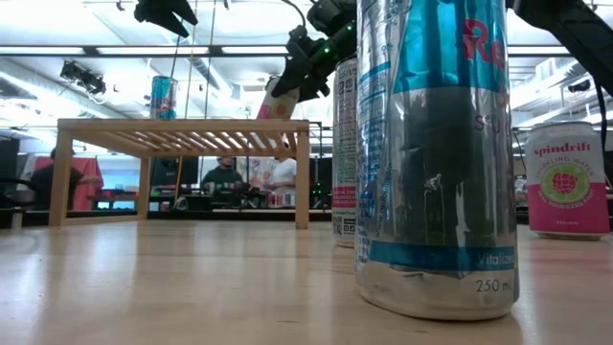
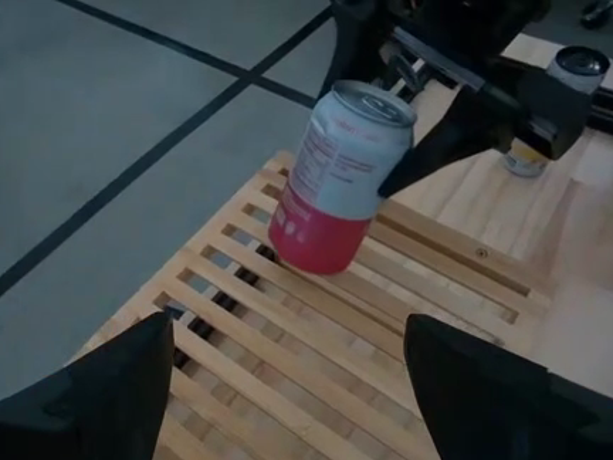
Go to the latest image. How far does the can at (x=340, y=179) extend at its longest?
12.7 cm.
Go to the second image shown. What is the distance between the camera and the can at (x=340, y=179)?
27.7 cm.
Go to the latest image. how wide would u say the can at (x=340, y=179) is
5.8 cm.
